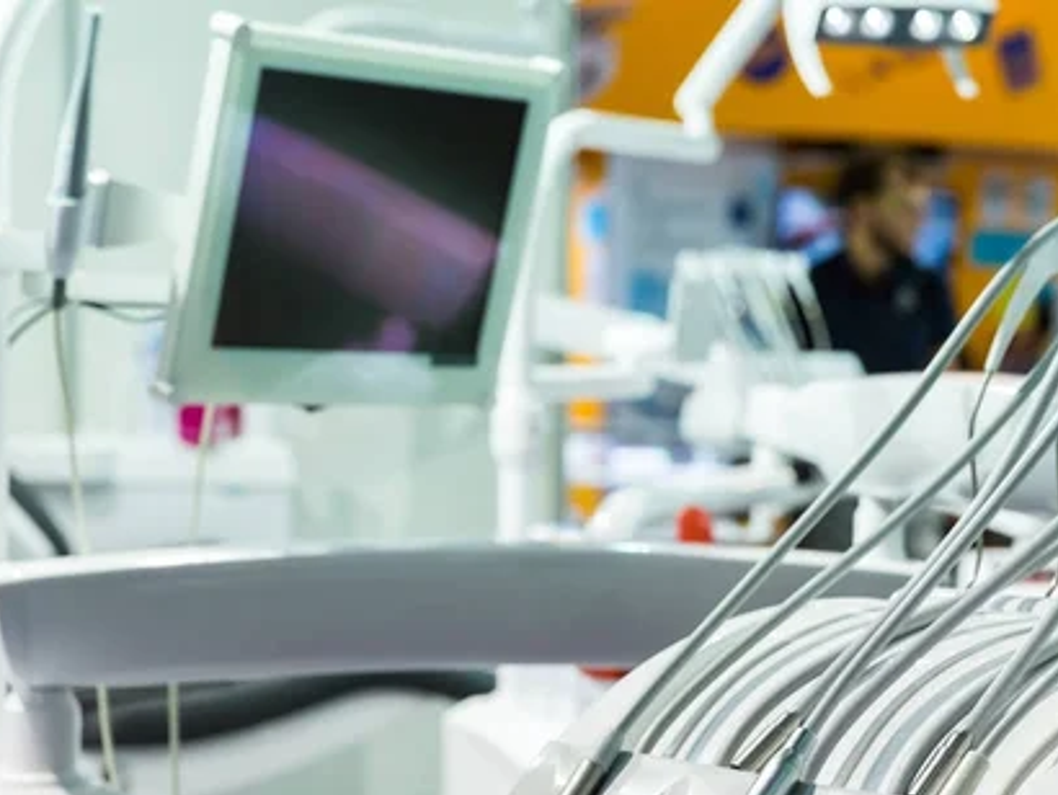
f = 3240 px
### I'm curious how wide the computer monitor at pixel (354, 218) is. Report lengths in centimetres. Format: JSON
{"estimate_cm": 36.1}

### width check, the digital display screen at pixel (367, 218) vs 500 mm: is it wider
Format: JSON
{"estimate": false}

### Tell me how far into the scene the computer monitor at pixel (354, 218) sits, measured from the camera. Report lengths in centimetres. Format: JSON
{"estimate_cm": 314.3}

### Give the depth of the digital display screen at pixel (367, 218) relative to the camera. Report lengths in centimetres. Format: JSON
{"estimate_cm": 315.7}

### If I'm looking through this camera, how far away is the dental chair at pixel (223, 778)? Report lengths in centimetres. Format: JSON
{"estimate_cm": 486.5}

